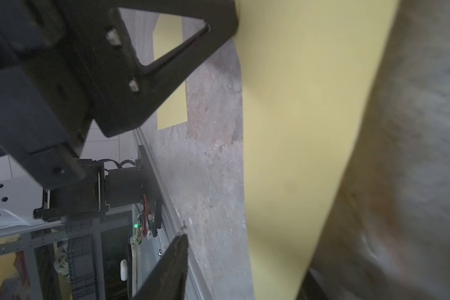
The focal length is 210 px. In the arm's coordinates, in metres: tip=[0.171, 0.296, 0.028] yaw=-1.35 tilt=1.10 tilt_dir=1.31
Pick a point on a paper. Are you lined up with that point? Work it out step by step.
Paper: at (318, 0)
Spot straight below the gripper: (265, 232)
Offset right in the image ≈ 0.033 m
Offset up in the image ≈ 0.091 m
Image right, in the arm's axes = (cos(yaw), sin(yaw)) = (cos(-1.35), sin(-1.35)) = (0.219, -0.976)
Image up, in the arm's axes = (-sin(yaw), cos(yaw)) = (0.976, 0.219)
Move = offset right * image right + offset up * image up = 0.033 * (0.219, -0.976) + 0.091 * (0.976, 0.219) = (0.096, -0.012) m
New position = tip + move = (0.171, 0.296) + (0.096, -0.012) = (0.267, 0.284) m
Length of the move = sqrt(0.096^2 + (-0.012)^2) = 0.097 m
Lined up (within 0.02 m)? 0.097 >= 0.02, so no
